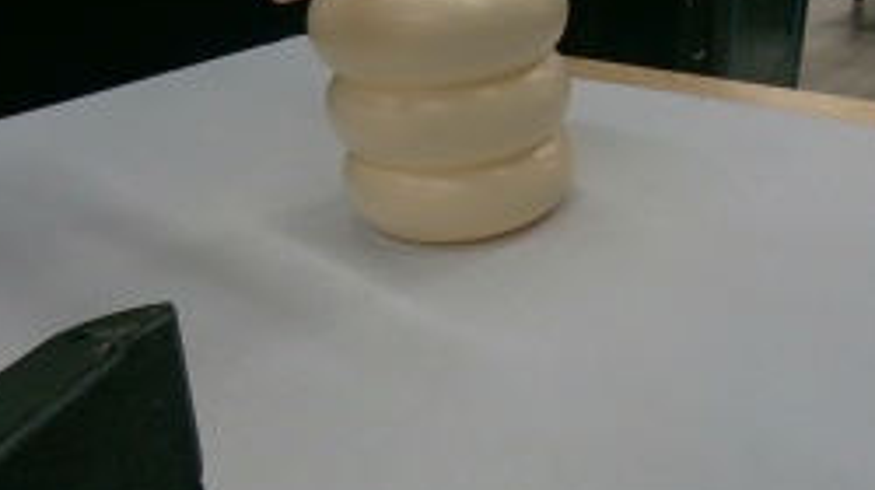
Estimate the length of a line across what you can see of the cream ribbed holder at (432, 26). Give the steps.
True span ≈ 9.6 cm
Edges: (326, 102), (567, 91)
Span in pixels = sqrt((567 - 326)^2 + (102 - 91)^2) = 241 px
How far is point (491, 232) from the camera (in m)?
0.313
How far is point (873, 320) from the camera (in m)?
0.250
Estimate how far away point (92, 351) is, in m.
0.076
